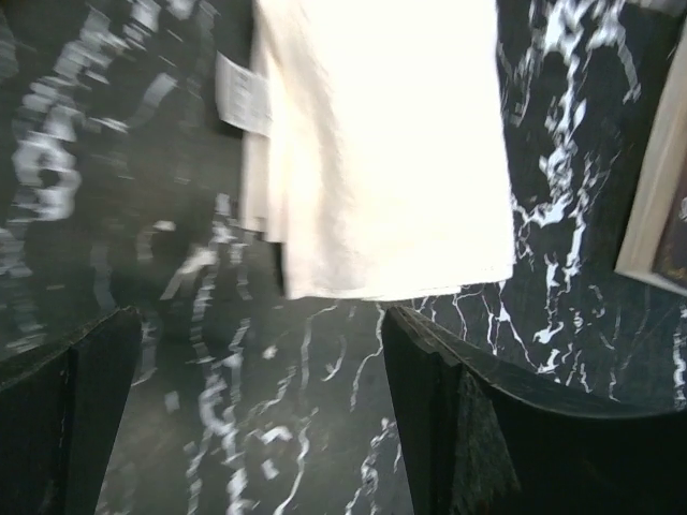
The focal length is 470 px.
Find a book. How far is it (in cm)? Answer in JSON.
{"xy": [682, 238], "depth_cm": 29.6}
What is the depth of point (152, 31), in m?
0.24
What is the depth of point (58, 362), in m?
0.09
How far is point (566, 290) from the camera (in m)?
0.30
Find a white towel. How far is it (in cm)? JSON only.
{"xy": [375, 185], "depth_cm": 23.4}
